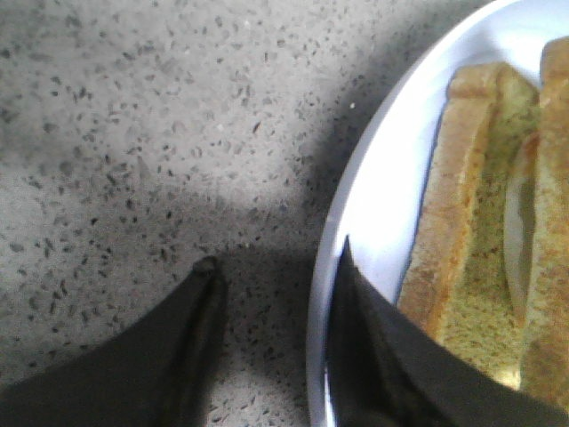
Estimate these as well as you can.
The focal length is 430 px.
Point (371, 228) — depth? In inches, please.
5.8 inches
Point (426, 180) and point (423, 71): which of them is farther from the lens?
point (426, 180)
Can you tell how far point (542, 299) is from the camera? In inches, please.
5.0 inches
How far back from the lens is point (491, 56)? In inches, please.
6.0 inches
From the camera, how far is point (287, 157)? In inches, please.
5.5 inches
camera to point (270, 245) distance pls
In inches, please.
5.4 inches
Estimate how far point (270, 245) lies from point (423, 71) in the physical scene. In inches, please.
2.7 inches
